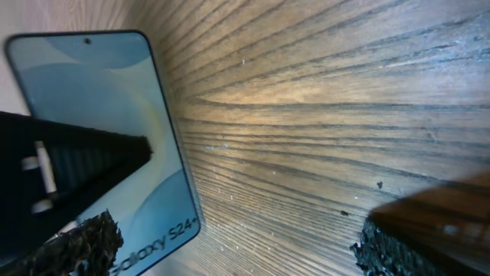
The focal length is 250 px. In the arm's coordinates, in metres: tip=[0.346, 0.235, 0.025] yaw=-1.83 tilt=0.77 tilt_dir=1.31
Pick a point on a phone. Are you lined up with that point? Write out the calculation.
Phone: at (86, 73)
Going straight down, the gripper lands at: (297, 187)
Offset right in the image ≈ -0.116 m
Offset up in the image ≈ 0.045 m
Image right, in the arm's axes = (cos(yaw), sin(yaw)) = (cos(-1.83), sin(-1.83)) = (-0.256, -0.967)
Image up, in the arm's axes = (-sin(yaw), cos(yaw)) = (0.967, -0.256)
Move = offset right * image right + offset up * image up = -0.116 * (-0.256, -0.967) + 0.045 * (0.967, -0.256) = (0.073, 0.101) m
Target = tip + move = (0.346, 0.235) + (0.073, 0.101) = (0.419, 0.336) m
Distance to move = sqrt(0.073^2 + 0.101^2) = 0.125 m
Lined up (within 0.02 m)? 0.125 >= 0.02, so no
